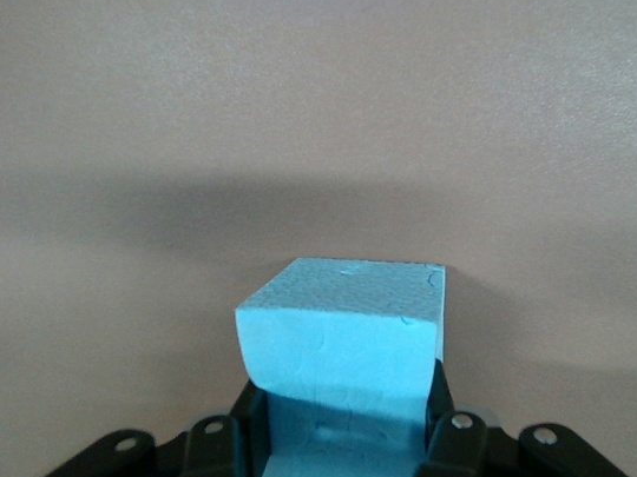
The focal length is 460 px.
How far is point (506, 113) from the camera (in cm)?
17.0
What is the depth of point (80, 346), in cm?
20.4
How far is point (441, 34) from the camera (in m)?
0.17
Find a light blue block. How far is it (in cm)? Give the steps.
Pixel: (342, 335)
Endpoints: (250, 376), (432, 376)
Size in the image = 432 - 250 = 182 px
Physical size ≈ 5.1 cm
Distance from the camera = focal length * physical size / size in the image = 460 * 5.1 / 182 = 12.9 cm
